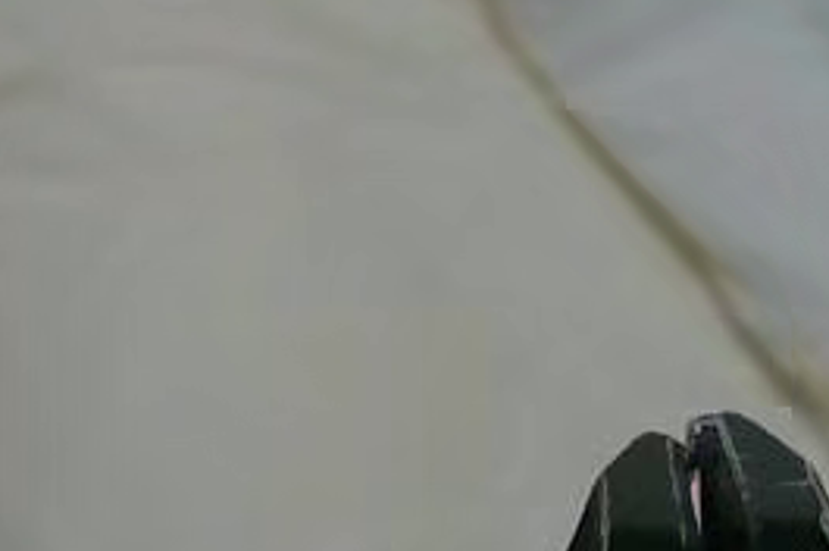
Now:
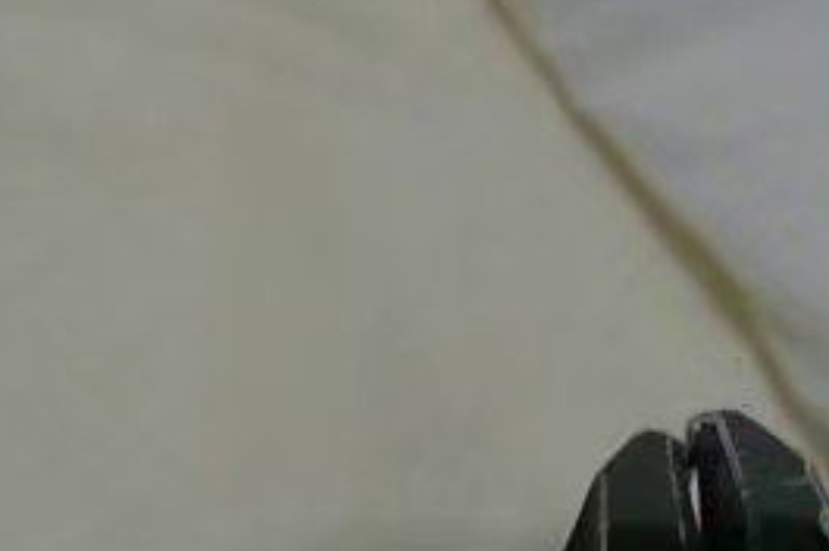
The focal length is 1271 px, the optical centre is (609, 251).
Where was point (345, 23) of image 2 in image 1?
[386, 56]
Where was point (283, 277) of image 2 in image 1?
[344, 248]
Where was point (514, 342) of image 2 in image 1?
[521, 289]
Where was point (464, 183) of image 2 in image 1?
[480, 172]
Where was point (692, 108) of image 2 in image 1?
[657, 104]
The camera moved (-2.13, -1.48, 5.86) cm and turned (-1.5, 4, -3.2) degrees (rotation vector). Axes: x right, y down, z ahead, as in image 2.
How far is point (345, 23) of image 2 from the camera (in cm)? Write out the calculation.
In image 1: (386, 56)
Lens distortion: small
Corrected for the turn = (386, 56) rotated by (1.5, -4, 3.2) degrees = (305, 4)
Shift in x = 305 - 345 = -40 px
Pixels from centre = 305 - 609 = -304 px
Depth = (focal length * move right - pixels from centre * move ahead) / shift = (1271 * (-2.13) - (-304) * 5.86) / (-40) = (-2707.23 - (-1781.44)) / (-40) = -925.79 / (-40) = 23.1 cm
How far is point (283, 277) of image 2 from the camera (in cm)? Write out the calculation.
In image 1: (344, 248)
Lens distortion: small
Corrected for the turn = (344, 248) rotated by (1.5, -4, 3.2) degrees = (251, 197)
Shift in y = 197 - 277 = -80 px
Pixels from centre = 197 - 251 = -54 px
Depth = (focal length * move down - pixels from centre * move ahead) / shift = (1271 * (-1.48) - (-54) * 5.86) / (-80) = (-1881.08 - (-316.44)) / (-80) = -1564.64 / (-80) = 19.6 cm
